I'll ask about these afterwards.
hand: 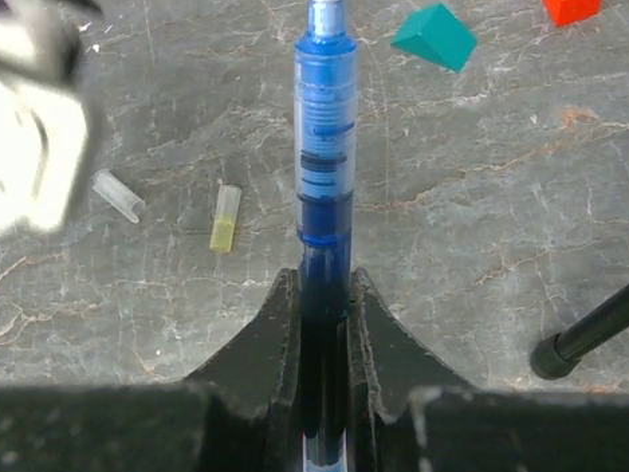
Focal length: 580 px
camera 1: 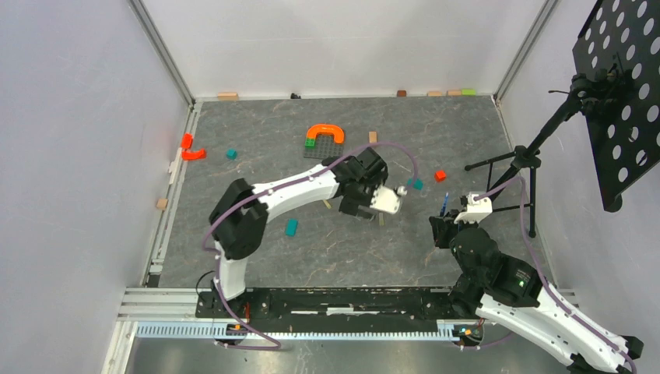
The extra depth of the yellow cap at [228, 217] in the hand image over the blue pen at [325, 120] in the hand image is 26 centimeters.
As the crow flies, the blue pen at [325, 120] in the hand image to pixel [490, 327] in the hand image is 24 centimeters.
